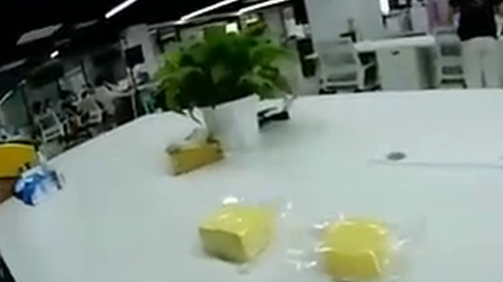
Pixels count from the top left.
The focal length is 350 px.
**If the photo is revealed on screen with a downward wipe, which of the potted green plant located at (219, 74) or the small yellow silicone block located at (237, 232) shows up first?**
the potted green plant

**If the potted green plant located at (219, 74) and the small yellow silicone block located at (237, 232) were lined up directly in front of the lens without changing how far each is from it, which would stay fully visible, the small yellow silicone block located at (237, 232) or the potted green plant located at (219, 74)?**
the small yellow silicone block

**If you read the image row by row starting at the top edge, which of the small yellow silicone block located at (237, 232) or the potted green plant located at (219, 74) comes up first?**
the potted green plant

